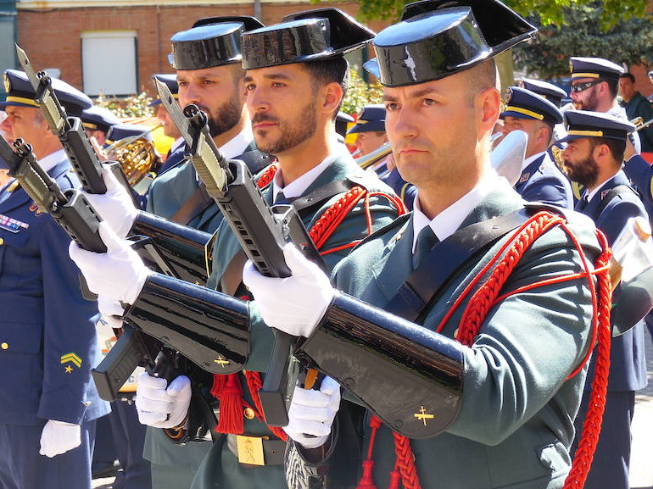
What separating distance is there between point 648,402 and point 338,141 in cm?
543

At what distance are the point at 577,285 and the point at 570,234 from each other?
0.13m

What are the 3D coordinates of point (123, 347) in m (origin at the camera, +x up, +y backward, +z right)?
(-0.26, -2.72, -0.51)

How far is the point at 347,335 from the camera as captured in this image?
6.44 feet

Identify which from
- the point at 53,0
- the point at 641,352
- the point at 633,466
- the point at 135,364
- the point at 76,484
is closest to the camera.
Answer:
the point at 135,364

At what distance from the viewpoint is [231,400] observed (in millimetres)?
3123

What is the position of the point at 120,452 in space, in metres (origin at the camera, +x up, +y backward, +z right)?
(-1.24, -6.51, -1.23)

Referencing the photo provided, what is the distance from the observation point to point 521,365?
1.99 m

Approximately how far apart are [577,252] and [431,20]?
594mm

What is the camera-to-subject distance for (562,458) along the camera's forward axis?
7.30 feet

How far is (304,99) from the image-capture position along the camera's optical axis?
10.8 ft

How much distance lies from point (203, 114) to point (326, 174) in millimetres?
1347

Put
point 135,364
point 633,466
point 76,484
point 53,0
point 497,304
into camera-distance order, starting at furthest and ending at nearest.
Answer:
point 53,0 → point 633,466 → point 76,484 → point 135,364 → point 497,304

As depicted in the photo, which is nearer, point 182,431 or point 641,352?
point 182,431

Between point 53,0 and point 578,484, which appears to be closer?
point 578,484

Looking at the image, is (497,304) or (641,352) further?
(641,352)

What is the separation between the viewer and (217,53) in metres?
4.06

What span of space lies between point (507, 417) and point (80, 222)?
3.12ft

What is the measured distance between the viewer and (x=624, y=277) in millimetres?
2487

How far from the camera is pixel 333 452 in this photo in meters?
2.49

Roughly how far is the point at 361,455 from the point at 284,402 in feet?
1.70

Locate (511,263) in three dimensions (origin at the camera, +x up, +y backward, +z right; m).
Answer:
(-0.04, -2.16, 0.37)

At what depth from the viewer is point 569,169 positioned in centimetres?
558
